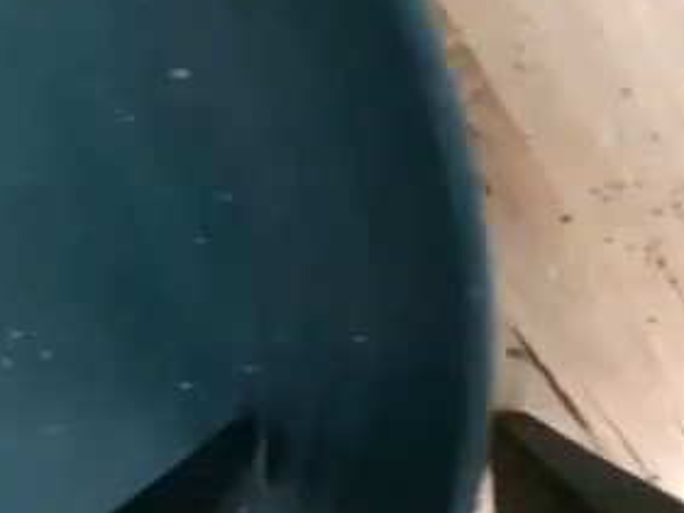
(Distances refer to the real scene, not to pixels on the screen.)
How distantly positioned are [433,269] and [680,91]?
35 mm

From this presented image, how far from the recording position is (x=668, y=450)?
107mm

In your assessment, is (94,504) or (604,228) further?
(94,504)

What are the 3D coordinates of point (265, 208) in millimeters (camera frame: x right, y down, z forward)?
(-11, -6, 109)

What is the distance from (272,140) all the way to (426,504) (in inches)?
2.13

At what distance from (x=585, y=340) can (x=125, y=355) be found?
0.065 metres

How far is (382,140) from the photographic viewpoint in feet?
0.332

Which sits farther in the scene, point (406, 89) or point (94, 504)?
point (94, 504)

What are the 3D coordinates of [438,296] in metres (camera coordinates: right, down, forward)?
(0.012, 0.005, 0.103)

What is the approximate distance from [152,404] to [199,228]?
28 mm

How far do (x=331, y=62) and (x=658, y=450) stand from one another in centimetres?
6.7

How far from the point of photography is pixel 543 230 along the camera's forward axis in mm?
100

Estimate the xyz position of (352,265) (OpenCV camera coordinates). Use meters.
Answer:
(0.001, 0.001, 0.108)

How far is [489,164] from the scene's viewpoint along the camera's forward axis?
100mm

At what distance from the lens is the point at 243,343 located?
114 millimetres

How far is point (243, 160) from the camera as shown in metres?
0.108

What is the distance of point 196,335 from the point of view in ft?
0.376

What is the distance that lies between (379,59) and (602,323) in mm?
43

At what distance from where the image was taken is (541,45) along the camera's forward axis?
0.094 m

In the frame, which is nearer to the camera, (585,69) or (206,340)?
(585,69)

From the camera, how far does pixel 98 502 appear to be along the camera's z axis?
11.9 cm
